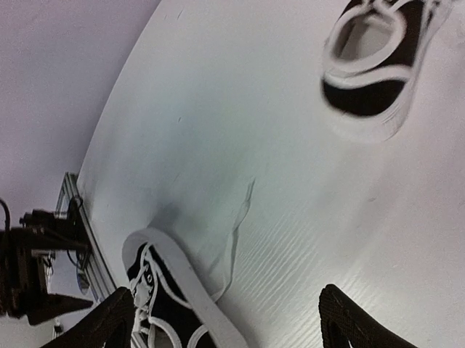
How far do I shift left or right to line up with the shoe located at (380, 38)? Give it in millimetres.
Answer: Right 97 mm
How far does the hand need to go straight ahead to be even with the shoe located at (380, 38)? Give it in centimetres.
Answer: About 9.0 cm
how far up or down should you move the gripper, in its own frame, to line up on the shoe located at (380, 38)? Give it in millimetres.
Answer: Up 112 mm
